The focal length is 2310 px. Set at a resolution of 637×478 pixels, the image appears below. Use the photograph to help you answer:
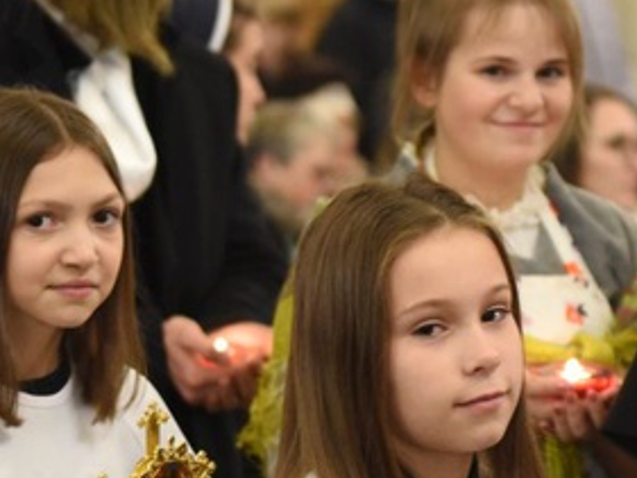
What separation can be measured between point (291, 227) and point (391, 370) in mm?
4296

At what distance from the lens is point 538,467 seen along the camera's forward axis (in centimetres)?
307

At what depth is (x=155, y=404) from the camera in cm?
343

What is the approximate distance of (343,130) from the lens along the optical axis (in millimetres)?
7594

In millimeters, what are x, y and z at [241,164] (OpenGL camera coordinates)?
(-160, 156, -4833)

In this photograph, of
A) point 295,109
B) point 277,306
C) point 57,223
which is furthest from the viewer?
point 295,109

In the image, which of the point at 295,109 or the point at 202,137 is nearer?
the point at 202,137

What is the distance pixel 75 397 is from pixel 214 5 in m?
1.95

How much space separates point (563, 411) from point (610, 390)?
10cm

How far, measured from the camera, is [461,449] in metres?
2.91

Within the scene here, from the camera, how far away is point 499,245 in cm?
301

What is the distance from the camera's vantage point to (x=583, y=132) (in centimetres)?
459

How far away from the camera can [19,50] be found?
4449 mm

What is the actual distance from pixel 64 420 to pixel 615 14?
28.8 feet

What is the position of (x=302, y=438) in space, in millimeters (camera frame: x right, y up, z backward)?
(-20, -253, -2927)

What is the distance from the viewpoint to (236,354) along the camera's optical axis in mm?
4174

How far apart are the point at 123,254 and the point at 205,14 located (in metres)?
1.71

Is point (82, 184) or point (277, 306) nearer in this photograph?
point (82, 184)

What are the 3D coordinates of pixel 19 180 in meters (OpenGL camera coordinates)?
(-0.43, 0.08, -3.32)

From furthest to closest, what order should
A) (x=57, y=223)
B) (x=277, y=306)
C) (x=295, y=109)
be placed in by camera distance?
(x=295, y=109) → (x=277, y=306) → (x=57, y=223)

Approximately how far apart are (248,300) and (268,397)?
64cm

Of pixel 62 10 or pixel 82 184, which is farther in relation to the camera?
pixel 62 10

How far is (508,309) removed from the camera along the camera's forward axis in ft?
9.78
